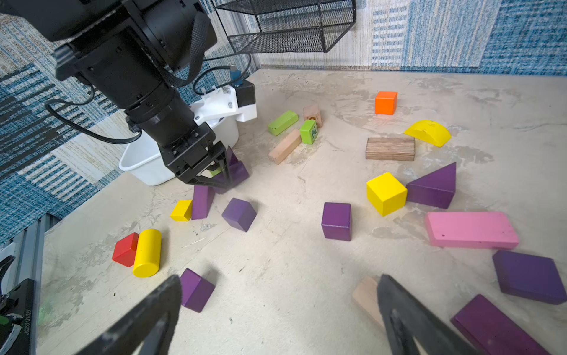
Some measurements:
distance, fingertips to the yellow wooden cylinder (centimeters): 26
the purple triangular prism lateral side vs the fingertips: right
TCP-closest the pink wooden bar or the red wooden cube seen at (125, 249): pink wooden bar
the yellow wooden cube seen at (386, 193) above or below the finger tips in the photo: above
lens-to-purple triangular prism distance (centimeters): 21
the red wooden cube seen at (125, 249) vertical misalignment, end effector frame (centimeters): down: 13
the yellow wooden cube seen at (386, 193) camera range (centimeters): 22
